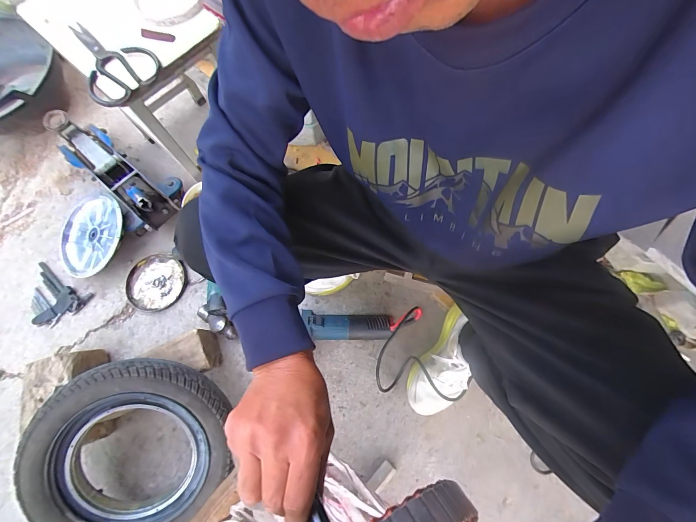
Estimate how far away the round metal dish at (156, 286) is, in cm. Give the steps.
Edge pixels: (125, 283), (188, 283)
Actual size parallel to the image plane ≈ 15.8 cm
Size in pixels = 188 - 125 = 63 px
Focal length ≈ 320 px
Depth = focal length * actual size / size in pixels = 320 * 15.8 / 63 = 80.3 cm
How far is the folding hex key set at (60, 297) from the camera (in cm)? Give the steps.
Edge pixels: (42, 261), (42, 326)
Actual size parallel to the image plane ≈ 15.9 cm
Size in pixels = 326 - 261 = 65 px
Depth = focal length * actual size / size in pixels = 320 * 15.9 / 65 = 78.3 cm
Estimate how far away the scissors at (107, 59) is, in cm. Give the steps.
Edge pixels: (69, 28), (162, 64)
Actual size parallel to the image plane ≈ 17.2 cm
Size in pixels = sqrt((162 - 69)^2 + (64 - 28)^2) = 100 px
Depth = focal length * actual size / size in pixels = 320 * 17.2 / 100 = 55.0 cm
